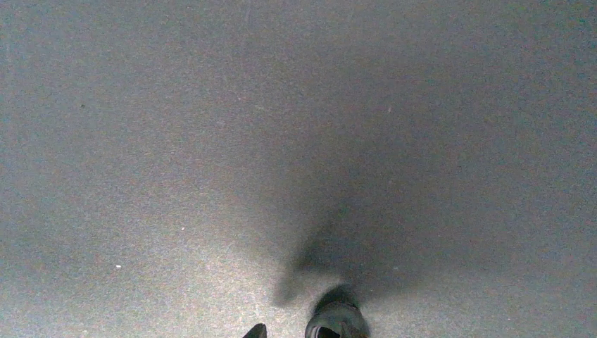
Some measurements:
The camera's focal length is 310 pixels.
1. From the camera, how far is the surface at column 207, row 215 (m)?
About 0.121 m from the camera.
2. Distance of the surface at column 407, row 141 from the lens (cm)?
Roughly 11.0 cm from the viewpoint.
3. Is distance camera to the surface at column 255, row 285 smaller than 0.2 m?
yep
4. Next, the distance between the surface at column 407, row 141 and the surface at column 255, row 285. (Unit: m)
They're about 0.081 m apart.
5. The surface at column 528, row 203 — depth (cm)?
Somewhere near 10.8 cm.
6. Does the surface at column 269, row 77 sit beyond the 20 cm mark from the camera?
nope
